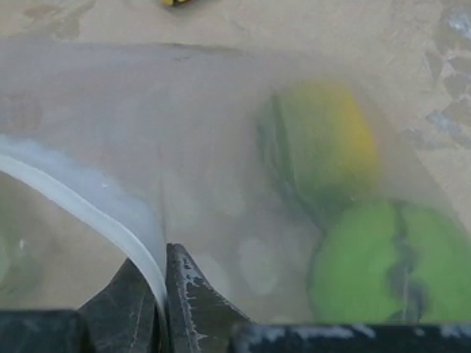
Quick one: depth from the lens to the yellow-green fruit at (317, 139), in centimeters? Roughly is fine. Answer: 36 cm
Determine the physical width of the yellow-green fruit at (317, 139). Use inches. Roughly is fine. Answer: 3 in
